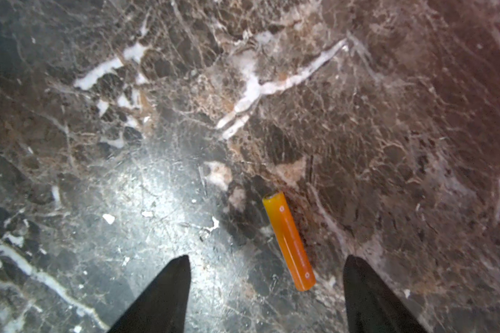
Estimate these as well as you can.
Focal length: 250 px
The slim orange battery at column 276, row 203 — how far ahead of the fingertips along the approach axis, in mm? 23
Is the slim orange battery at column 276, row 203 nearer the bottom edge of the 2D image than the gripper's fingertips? no
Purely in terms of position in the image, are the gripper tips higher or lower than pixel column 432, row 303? higher
